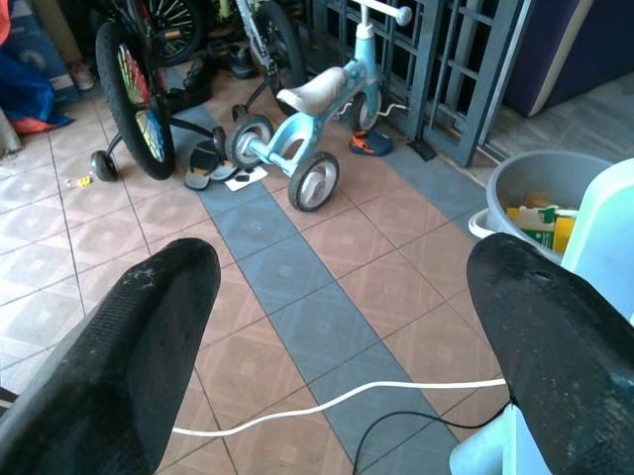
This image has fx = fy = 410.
Q1. How far from the camera would you say pixel column 112, row 272 is?
1: 1.065 m 2: 4.875 m 3: 2.935 m 4: 1.768 m
A1. 1

Q2. How far does pixel column 247, row 205 lie from the point of view of this shot?
1: 0.122 m 2: 1.195 m 3: 0.558 m 4: 0.260 m
A2. 2

Q3. Estimate how far from the lens pixel column 115, row 16 is.
1: 5.218 m 2: 2.015 m 3: 3.242 m 4: 1.252 m
A3. 4

Q4. Which of the two, pixel column 584, row 362 or pixel column 586, row 209, is further from the camera?
1: pixel column 586, row 209 2: pixel column 584, row 362
A4. 1

Q5. How far from the camera would you say pixel column 374, row 61 is?
1: 2.644 m 2: 1.216 m 3: 5.751 m 4: 0.559 m
A5. 2

Q6. Could you estimate how far pixel column 431, row 332 is from the camera?
1: 0.914 m 2: 1.977 m
A6. 1

Q7. Estimate how far pixel column 586, row 209 lies from pixel column 112, row 272 in the physical scene.
1: 0.474 m 2: 0.713 m 3: 1.072 m 4: 0.315 m
A7. 3

